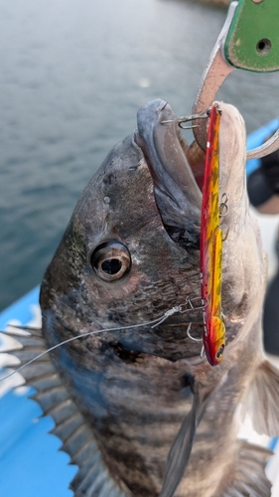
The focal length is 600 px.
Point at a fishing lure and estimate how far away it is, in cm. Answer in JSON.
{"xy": [212, 248], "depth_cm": 22.5}
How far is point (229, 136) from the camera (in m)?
0.26
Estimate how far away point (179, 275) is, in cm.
29.1
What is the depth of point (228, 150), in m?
0.26
